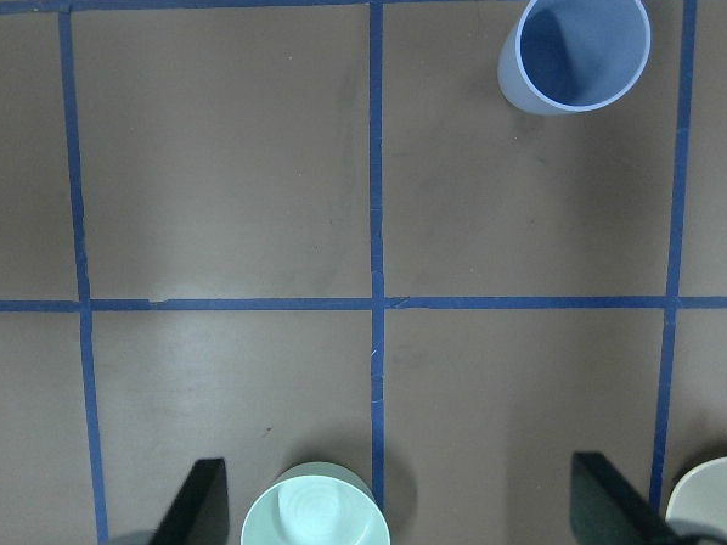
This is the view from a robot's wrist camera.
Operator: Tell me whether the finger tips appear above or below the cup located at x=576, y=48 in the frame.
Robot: below
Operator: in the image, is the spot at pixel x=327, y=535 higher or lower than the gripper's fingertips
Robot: lower
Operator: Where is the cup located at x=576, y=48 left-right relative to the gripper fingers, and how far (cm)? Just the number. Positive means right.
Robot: 15.0
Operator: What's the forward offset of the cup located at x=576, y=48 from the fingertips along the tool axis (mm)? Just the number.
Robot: 275
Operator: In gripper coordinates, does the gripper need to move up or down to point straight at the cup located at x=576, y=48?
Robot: up
